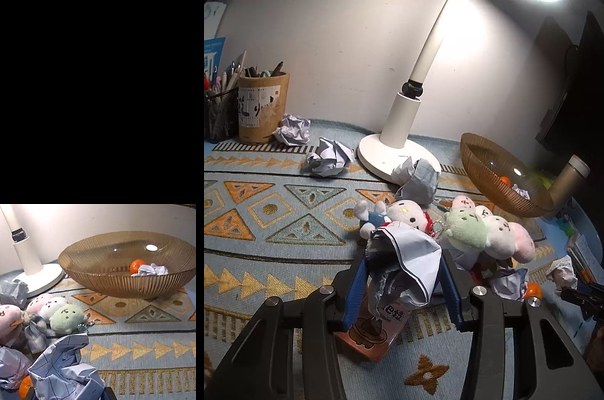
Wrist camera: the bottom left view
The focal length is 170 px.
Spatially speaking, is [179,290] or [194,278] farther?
[194,278]

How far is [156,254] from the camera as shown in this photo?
380 mm

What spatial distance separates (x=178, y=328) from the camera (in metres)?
0.217

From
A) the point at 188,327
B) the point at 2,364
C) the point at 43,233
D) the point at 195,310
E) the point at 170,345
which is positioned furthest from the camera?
the point at 43,233

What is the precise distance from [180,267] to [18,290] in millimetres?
329

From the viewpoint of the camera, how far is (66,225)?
42.0cm

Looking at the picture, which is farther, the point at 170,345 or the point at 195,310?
the point at 195,310

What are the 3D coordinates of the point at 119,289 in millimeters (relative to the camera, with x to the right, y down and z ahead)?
(29, -17, 224)

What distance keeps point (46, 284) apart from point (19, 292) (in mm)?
66

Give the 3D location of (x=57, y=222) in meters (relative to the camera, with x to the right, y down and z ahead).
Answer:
(-0.097, -0.223, 0.414)

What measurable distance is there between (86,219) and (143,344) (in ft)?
1.157

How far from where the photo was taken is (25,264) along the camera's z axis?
401 millimetres

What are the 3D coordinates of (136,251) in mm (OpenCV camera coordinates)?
(100, -132, 408)

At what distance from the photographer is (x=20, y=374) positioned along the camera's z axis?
16.6 cm

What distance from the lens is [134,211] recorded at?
38.7cm

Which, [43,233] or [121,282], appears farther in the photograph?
[43,233]

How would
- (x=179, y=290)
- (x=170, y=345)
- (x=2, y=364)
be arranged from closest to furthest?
(x=2, y=364) < (x=170, y=345) < (x=179, y=290)

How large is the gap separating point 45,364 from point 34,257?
0.364 m

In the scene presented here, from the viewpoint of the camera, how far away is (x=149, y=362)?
18.0cm

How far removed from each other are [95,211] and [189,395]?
1.407 feet

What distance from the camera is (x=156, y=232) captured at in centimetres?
41.2

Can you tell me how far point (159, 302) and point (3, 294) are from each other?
290 millimetres

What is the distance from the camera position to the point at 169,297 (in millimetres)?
278
